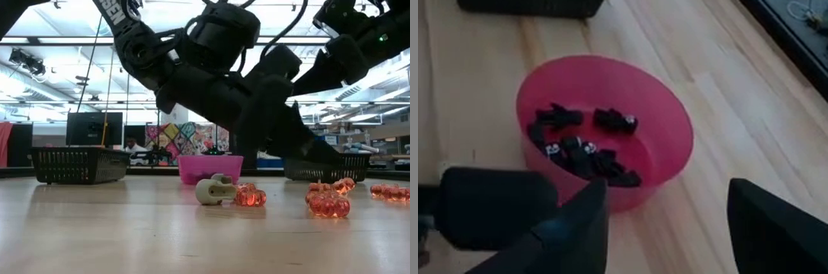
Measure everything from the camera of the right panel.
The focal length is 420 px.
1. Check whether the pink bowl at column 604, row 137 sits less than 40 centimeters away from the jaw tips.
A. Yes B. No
A
